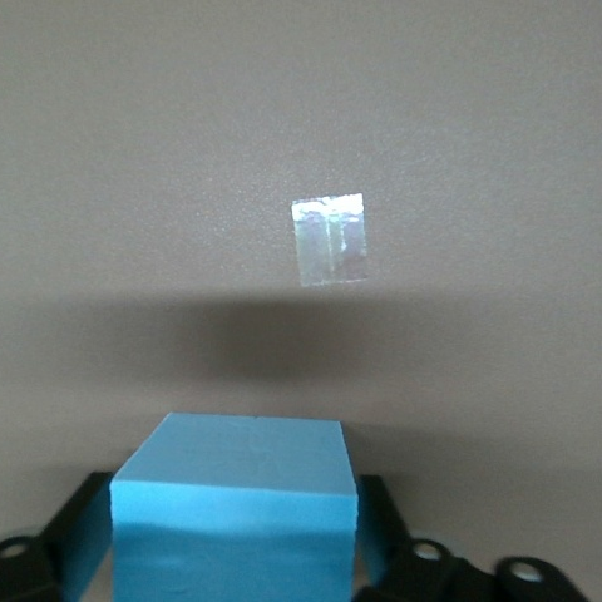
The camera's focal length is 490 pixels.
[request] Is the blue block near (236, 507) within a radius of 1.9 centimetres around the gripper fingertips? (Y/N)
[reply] N
